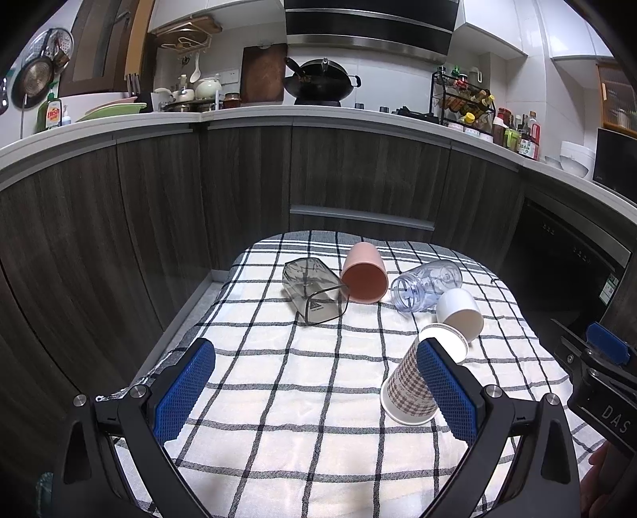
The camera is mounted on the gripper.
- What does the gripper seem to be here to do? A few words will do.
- Handle or sort the cups
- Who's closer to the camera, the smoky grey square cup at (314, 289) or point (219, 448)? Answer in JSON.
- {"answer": "point (219, 448)"}
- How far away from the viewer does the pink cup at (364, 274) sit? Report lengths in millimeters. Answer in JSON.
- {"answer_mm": 362}
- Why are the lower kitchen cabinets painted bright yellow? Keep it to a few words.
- They aren't; they're dark wood-grain.
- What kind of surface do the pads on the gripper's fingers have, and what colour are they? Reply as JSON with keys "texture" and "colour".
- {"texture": "small raised bumps", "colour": "blue"}
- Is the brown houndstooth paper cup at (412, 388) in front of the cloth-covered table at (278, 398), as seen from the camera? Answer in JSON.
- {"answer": true}
